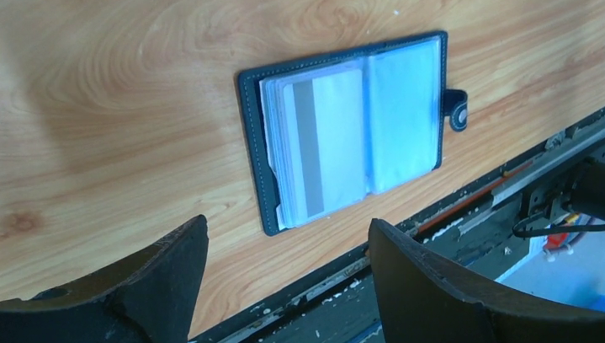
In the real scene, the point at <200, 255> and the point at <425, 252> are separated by 0.08 meters, point to point.
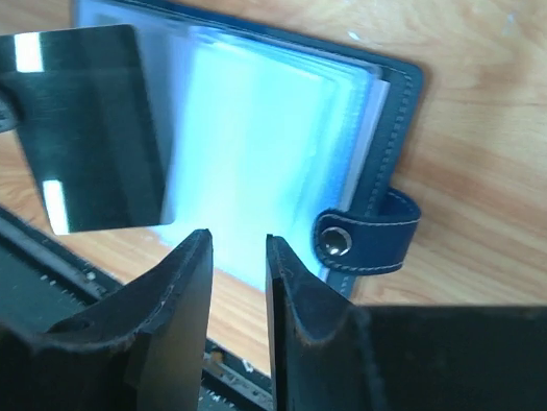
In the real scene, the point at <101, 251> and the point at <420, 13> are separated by 0.20 meters, point to point.
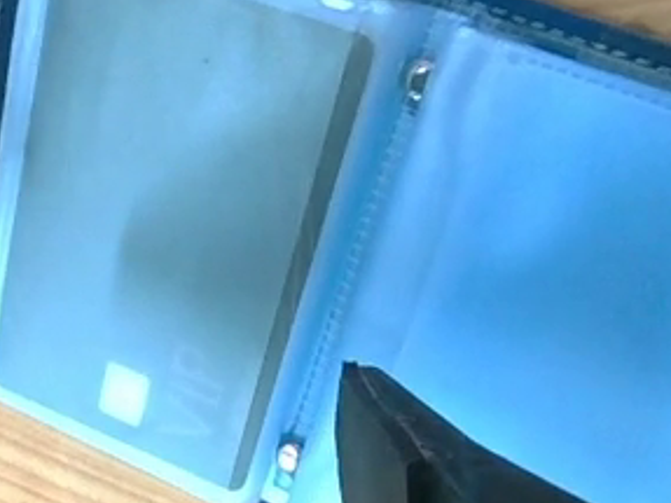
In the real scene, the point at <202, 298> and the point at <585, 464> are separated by 0.07 meters, point to point.
